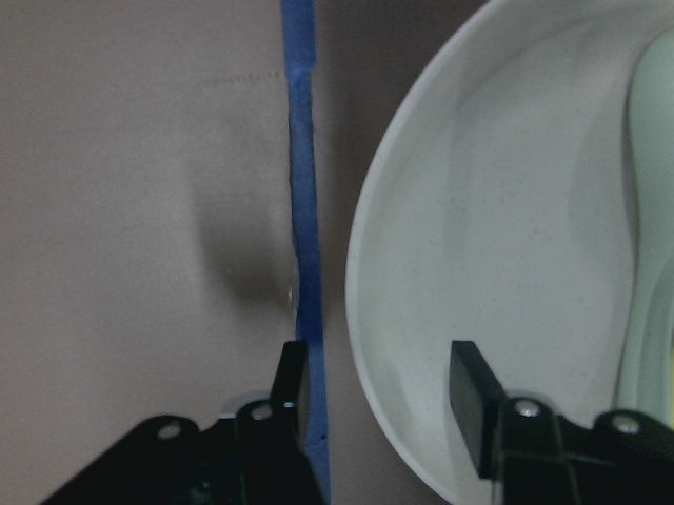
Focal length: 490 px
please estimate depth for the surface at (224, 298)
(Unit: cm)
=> 17.0 cm.
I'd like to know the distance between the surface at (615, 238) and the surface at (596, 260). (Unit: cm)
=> 1.0 cm.
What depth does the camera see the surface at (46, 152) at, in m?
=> 0.152 m.
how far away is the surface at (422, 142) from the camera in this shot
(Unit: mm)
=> 157 mm.
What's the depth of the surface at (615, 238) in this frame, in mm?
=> 175 mm.
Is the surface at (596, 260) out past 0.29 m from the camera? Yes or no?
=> No.
